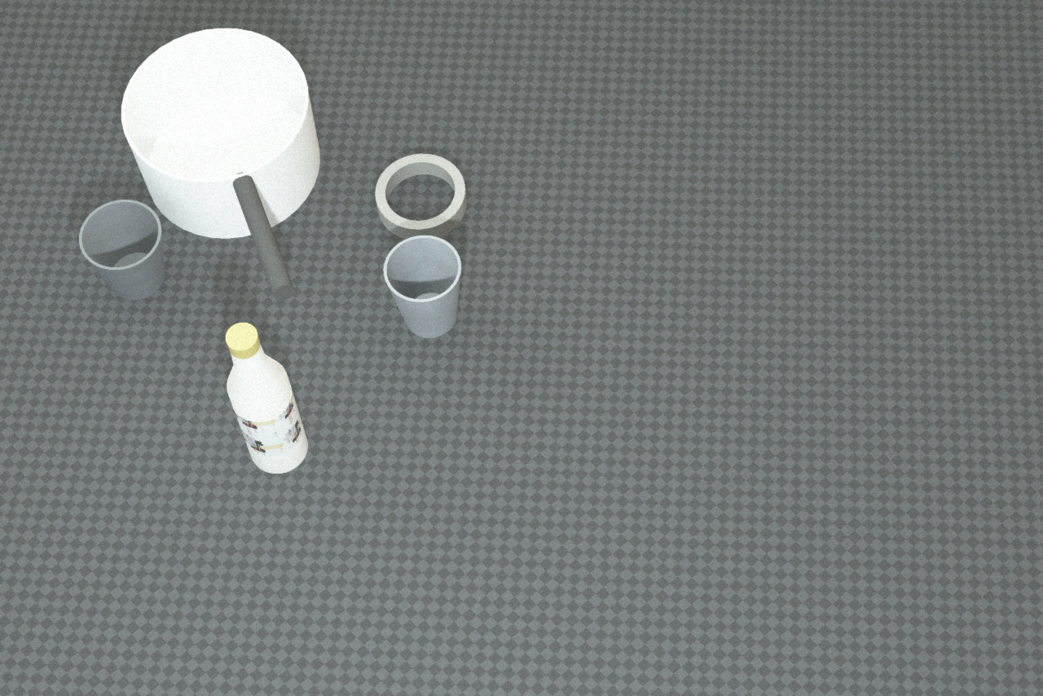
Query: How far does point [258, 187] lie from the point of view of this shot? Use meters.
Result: 2.30
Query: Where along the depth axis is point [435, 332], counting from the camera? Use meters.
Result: 2.28
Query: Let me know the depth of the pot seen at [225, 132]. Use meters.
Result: 2.43
